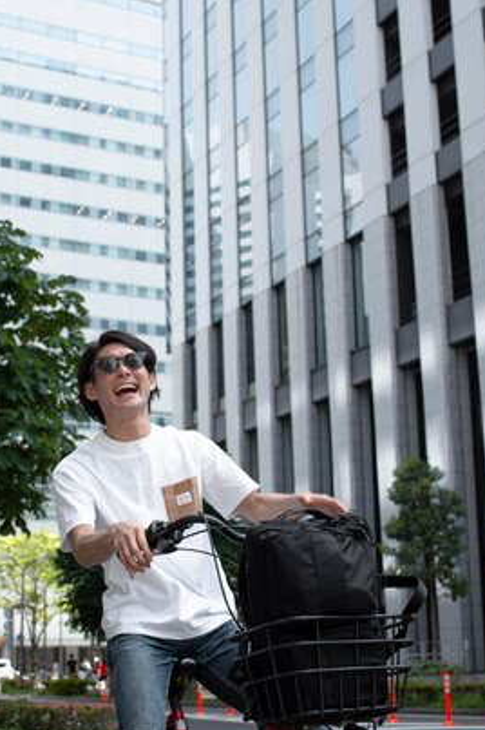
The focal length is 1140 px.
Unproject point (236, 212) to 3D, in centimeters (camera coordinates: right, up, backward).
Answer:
(-27, 624, -4750)

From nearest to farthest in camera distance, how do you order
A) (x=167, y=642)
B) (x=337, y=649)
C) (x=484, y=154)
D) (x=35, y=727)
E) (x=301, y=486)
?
(x=337, y=649), (x=167, y=642), (x=35, y=727), (x=484, y=154), (x=301, y=486)

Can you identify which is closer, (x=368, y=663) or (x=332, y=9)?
(x=368, y=663)

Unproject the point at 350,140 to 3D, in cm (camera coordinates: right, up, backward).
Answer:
(368, 769, -3995)

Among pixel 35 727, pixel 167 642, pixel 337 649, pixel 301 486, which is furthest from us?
pixel 301 486

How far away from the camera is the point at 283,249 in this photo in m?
43.4

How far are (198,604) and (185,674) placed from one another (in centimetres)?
25

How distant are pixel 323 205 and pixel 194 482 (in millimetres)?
37721

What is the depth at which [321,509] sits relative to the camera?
3.48 metres

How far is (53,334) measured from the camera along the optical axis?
16.9 m

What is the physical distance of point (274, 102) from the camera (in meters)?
45.4

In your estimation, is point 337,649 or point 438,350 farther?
point 438,350

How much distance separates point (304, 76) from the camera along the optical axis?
4337cm

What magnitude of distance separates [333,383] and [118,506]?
35394 millimetres

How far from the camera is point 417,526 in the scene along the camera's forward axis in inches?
1177

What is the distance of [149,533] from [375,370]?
33.6 m

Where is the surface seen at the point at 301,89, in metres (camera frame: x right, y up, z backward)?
(2.18, 10.25, -43.49)

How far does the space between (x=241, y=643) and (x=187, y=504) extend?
0.58m

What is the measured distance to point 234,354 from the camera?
153 feet

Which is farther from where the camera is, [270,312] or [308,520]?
[270,312]

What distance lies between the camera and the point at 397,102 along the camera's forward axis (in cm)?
3732

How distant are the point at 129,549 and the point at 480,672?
30035 mm

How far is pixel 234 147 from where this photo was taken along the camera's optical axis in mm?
48390
